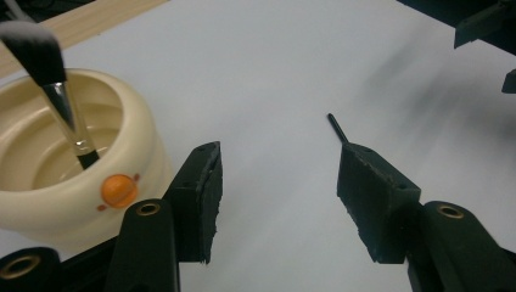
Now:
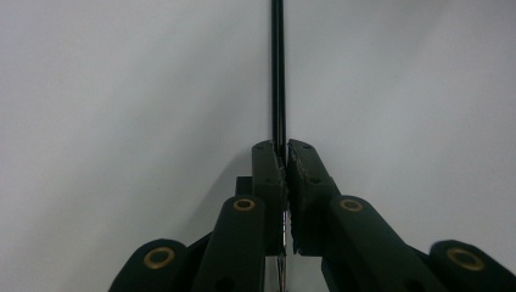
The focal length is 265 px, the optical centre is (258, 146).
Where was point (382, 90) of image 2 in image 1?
[415, 175]
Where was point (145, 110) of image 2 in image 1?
[312, 163]
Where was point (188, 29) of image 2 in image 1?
[329, 132]
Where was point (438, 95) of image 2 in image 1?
[438, 181]
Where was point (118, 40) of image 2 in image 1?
[298, 131]
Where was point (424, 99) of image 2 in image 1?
[432, 181]
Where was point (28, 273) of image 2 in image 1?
[261, 226]
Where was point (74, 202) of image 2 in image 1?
[281, 198]
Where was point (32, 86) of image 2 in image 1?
[258, 143]
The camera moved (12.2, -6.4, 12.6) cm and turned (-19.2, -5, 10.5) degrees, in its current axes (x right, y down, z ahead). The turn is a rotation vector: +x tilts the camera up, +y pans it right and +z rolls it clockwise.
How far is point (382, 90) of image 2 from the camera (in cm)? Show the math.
In image 1: (415, 175)
Lens distortion: small
With the camera's turn undone = (415, 175) rotated by (19.2, 5, -10.5) degrees = (450, 50)
Shift in x = 450 - 382 = 68 px
Pixels from centre = 450 - 258 = 192 px
Depth = (focal length · move right - pixels from centre · move ahead) / shift = (265 · 12.2 - 192 · 12.6) / 68 = (3233 - 2419.2) / 68 = 813.8 / 68 = 12.0 cm
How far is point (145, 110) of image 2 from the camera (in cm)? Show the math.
In image 1: (312, 163)
Lens distortion: small
With the camera's turn undone = (312, 163) rotated by (19.2, 5, -10.5) degrees = (333, 59)
Shift in x = 333 - 145 = 188 px
Pixels from centre = 333 - 258 = 75 px
Depth = (focal length · move right - pixels from centre · move ahead) / shift = (265 · 12.2 - 75 · 12.6) / 188 = (3233 - 945) / 188 = 2288 / 188 = 12.2 cm
